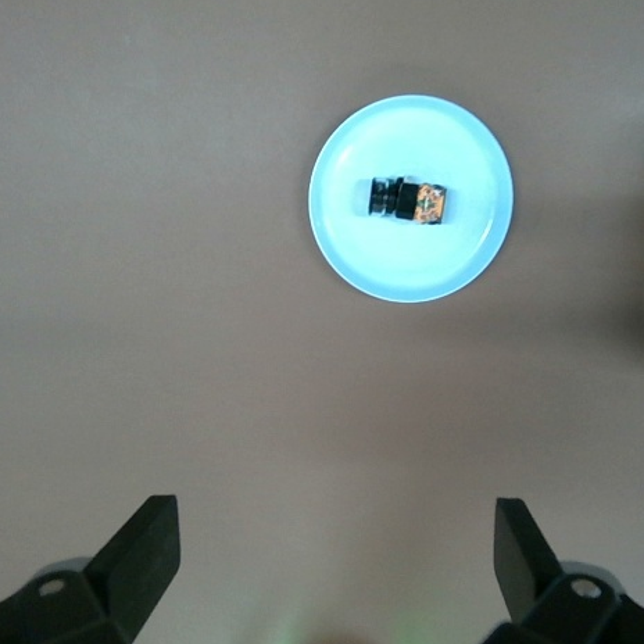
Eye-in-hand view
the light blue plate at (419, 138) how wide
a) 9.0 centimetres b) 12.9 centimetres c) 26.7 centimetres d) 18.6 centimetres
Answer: d) 18.6 centimetres
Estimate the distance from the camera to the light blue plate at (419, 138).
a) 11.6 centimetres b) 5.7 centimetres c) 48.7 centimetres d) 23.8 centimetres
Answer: c) 48.7 centimetres
